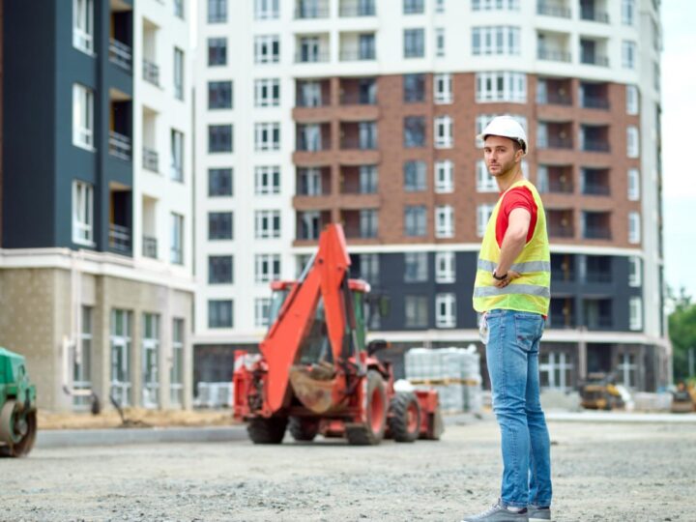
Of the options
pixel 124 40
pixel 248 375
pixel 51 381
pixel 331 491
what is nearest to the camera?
pixel 331 491

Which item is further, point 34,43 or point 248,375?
point 34,43

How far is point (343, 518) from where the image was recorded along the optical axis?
9.24 metres

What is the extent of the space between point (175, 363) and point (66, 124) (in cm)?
1227

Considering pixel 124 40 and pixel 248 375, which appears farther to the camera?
pixel 124 40

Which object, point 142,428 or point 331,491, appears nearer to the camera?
point 331,491

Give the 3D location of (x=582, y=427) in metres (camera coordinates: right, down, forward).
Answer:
(6.75, 4.80, 42.28)

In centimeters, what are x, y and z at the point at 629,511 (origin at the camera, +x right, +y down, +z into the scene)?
(188, 167, 978)

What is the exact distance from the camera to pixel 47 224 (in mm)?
39938

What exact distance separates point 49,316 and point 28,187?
143 inches

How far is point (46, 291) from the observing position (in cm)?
3950

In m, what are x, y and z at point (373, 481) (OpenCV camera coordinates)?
(0.24, 2.10, 13.95)

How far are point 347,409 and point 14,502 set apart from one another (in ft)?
50.0

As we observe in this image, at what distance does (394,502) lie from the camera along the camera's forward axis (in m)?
10.9

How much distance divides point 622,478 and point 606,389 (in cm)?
6290

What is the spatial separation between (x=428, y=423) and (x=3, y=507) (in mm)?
20357

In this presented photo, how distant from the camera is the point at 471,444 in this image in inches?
1091

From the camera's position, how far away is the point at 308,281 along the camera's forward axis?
1017 inches

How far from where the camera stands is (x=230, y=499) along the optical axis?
36.9 ft

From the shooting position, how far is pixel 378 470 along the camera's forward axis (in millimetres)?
16594

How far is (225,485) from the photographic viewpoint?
43.1ft

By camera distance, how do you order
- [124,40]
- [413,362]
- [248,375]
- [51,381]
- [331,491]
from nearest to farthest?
[331,491] → [248,375] → [51,381] → [124,40] → [413,362]

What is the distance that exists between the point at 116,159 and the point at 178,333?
838cm
